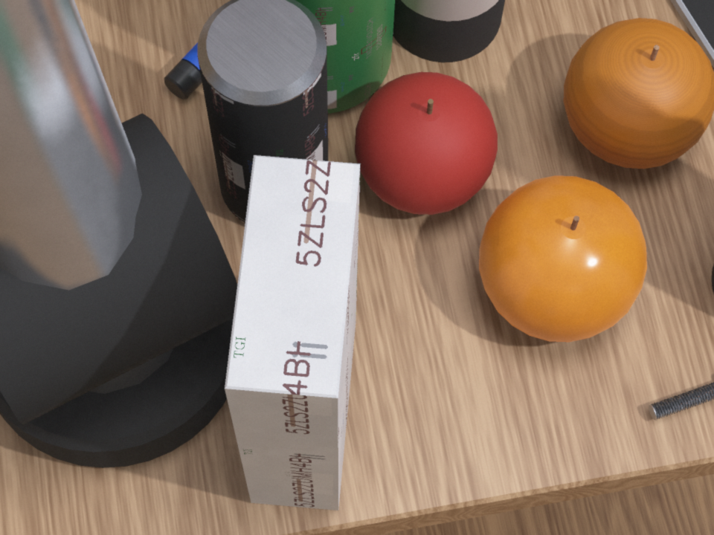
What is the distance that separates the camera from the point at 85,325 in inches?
22.99

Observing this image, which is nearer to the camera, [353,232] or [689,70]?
[353,232]

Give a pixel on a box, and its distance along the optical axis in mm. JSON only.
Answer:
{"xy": [295, 330], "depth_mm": 533}

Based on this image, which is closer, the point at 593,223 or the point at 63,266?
the point at 63,266

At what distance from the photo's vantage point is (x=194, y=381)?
66.7 cm

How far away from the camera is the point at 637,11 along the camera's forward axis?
782mm

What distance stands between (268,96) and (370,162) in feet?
0.327

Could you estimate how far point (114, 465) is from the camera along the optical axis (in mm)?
681

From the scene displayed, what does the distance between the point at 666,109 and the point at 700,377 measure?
0.411 ft

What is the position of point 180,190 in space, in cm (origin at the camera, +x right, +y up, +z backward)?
(-6.8, 3.0, -58.8)

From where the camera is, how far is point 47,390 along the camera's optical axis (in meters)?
0.595

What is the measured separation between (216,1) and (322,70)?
0.181m

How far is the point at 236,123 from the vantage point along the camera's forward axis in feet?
2.073

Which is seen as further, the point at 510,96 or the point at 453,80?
the point at 510,96

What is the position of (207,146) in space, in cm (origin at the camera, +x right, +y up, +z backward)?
(-7.4, 6.0, -75.0)

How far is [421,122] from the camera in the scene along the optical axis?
687 mm

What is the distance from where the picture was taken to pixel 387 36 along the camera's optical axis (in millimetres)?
723

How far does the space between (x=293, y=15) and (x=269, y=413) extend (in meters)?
0.173
